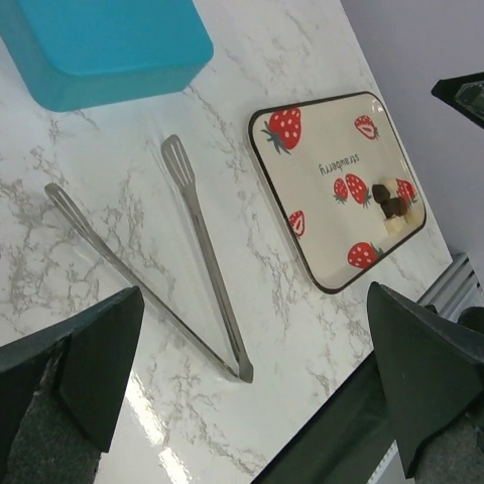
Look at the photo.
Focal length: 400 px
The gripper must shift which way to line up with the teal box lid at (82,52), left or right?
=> Left.
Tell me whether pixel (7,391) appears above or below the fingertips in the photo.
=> Below.
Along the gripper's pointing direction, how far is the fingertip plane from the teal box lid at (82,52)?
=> 259 mm.
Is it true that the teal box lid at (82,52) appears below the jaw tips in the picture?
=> No.
